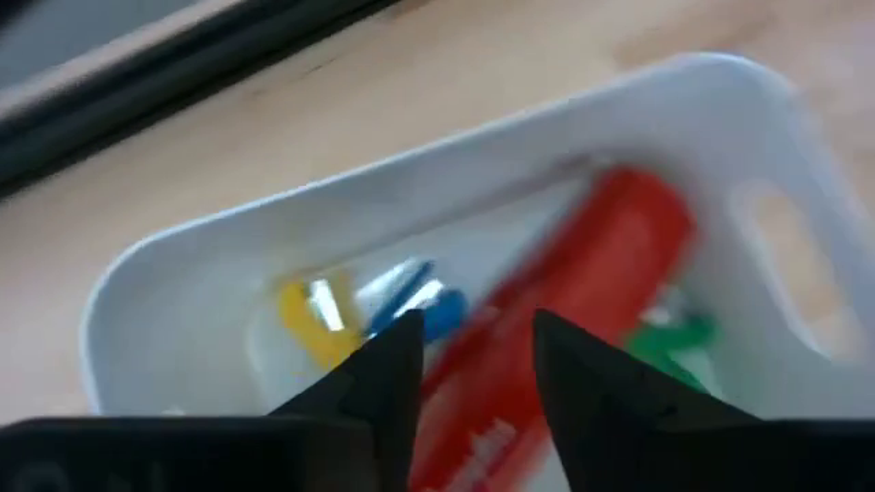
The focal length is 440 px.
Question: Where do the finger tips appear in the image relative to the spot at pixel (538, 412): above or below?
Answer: above

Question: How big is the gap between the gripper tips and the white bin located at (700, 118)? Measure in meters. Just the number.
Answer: 0.095

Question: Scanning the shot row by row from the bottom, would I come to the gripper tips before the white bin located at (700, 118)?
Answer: yes

